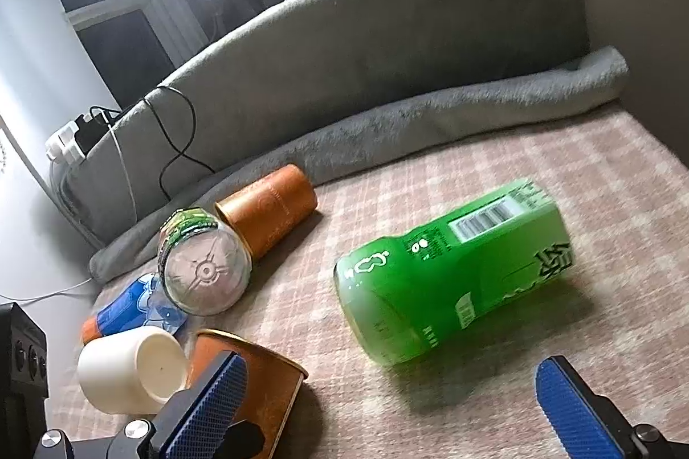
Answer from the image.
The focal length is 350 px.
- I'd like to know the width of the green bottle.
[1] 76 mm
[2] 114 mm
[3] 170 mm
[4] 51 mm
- 4
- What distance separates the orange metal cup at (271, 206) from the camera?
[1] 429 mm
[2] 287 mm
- 2
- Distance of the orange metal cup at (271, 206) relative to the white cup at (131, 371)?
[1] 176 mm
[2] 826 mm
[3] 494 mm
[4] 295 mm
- 1
